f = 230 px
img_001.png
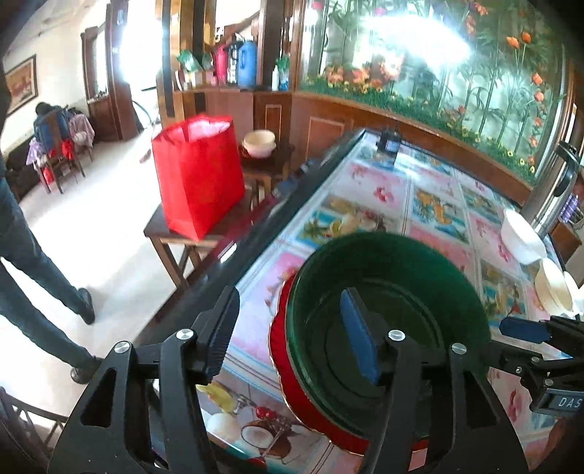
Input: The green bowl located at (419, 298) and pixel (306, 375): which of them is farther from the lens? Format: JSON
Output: {"answer": "green bowl located at (419, 298)"}
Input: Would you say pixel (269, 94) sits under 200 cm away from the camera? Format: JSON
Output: {"answer": true}
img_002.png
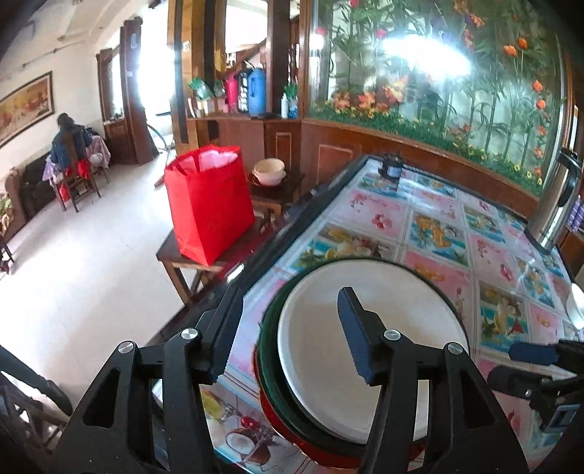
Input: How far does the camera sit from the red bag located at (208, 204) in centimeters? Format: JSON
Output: {"answer_cm": 53.7}
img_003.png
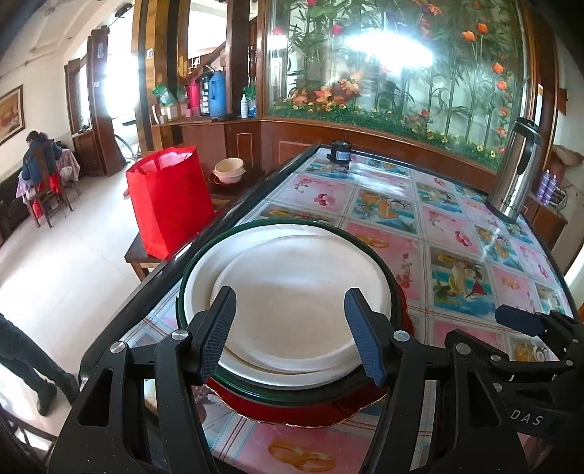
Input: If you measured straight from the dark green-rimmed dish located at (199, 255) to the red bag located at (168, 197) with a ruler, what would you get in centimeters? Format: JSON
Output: {"answer_cm": 44.4}
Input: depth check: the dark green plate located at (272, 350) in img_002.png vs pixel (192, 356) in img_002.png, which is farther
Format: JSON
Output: {"answer": "dark green plate located at (272, 350) in img_002.png"}
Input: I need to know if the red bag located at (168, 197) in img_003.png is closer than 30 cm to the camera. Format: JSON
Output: {"answer": false}
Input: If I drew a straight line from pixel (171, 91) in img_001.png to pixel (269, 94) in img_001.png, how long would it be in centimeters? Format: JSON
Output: {"answer_cm": 100.5}
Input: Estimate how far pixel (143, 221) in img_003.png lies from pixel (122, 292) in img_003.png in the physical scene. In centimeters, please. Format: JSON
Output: {"answer_cm": 80.3}
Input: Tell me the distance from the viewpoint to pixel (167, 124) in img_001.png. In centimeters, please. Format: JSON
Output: {"answer_cm": 169.4}
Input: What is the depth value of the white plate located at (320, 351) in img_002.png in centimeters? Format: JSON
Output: {"answer_cm": 14.1}
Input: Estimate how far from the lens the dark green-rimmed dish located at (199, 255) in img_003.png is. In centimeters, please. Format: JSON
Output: {"answer_cm": 17.5}
